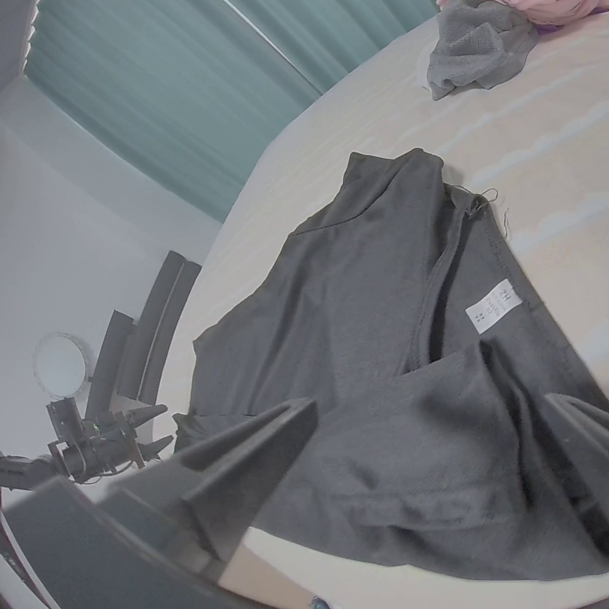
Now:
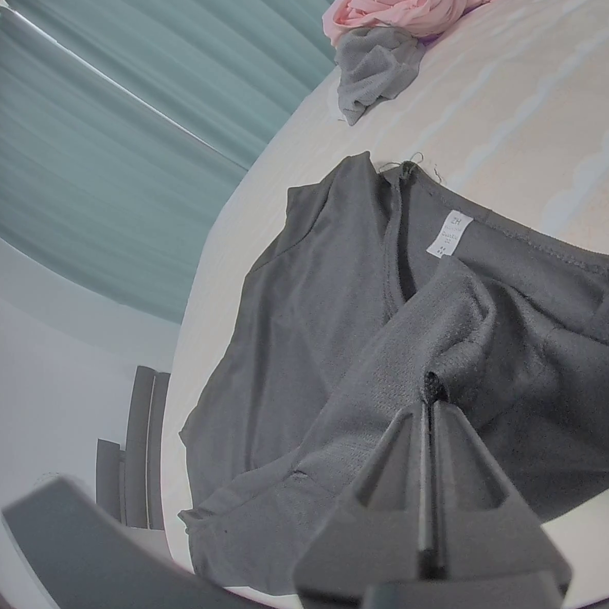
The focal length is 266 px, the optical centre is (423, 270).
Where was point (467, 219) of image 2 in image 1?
[517, 300]
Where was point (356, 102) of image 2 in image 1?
[447, 80]
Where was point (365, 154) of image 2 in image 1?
[439, 161]
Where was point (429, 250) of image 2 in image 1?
[468, 311]
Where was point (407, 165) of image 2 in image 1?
[478, 200]
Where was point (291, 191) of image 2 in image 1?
[354, 157]
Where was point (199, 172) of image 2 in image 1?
[272, 83]
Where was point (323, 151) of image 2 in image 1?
[399, 118]
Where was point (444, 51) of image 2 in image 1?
[559, 54]
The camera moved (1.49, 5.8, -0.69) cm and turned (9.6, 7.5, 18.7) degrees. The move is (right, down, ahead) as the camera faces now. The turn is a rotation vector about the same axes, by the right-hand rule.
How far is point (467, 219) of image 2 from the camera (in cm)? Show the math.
In image 1: (517, 300)
Lens distortion: small
Without the rotation = (517, 300) rotated by (-9.6, -7.5, -18.7) degrees = (493, 317)
Shift in y = 317 - 219 = 98 px
Pixels from centre = 317 - 270 = 47 px
Depth = (focal length * move down - pixels from centre * move ahead) / shift = (266 * 5.8 - 47 * (-0.69)) / 98 = (1542.8 - (-32.43)) / 98 = 1575.23 / 98 = 16.1 cm
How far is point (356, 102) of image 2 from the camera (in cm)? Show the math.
In image 1: (447, 80)
Lens distortion: too large to triangulate
Estimated depth ~ 33.9 cm
